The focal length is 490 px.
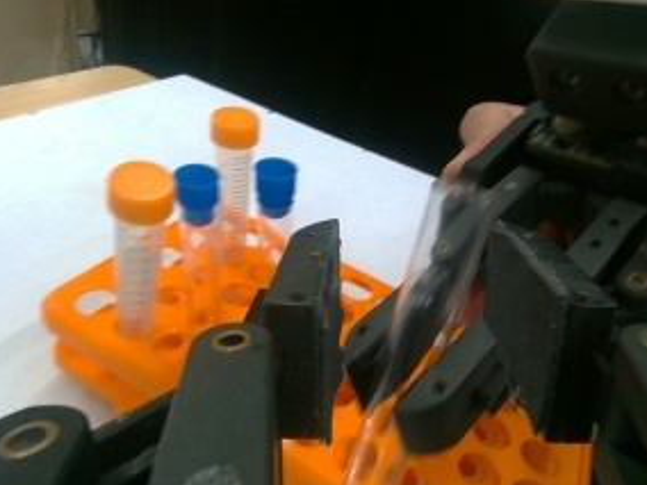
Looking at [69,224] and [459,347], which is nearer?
[459,347]

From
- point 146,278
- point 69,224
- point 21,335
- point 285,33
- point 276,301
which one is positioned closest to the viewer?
point 276,301

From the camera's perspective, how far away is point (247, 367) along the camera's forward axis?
6.4 cm

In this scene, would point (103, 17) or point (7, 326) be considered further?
point (103, 17)

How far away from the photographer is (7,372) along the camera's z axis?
0.25 meters

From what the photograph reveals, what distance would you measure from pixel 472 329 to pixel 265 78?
4.296ft

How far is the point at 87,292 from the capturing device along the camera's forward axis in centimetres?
23.2

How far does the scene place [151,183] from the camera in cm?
16.5

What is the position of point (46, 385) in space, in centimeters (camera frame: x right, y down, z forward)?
(-13.1, 6.9, 24.3)

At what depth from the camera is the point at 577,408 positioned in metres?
0.07

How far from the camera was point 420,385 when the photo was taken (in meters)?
0.11

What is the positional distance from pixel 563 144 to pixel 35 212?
0.33 meters

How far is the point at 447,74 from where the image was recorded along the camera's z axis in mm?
1048

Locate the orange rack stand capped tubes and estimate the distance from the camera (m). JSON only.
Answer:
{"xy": [99, 317], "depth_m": 0.222}

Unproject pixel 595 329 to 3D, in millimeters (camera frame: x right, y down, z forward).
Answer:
(38, 12, 66)

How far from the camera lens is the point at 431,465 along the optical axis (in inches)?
7.43

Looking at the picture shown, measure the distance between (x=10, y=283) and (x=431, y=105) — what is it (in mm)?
963

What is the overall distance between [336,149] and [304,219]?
14.6cm
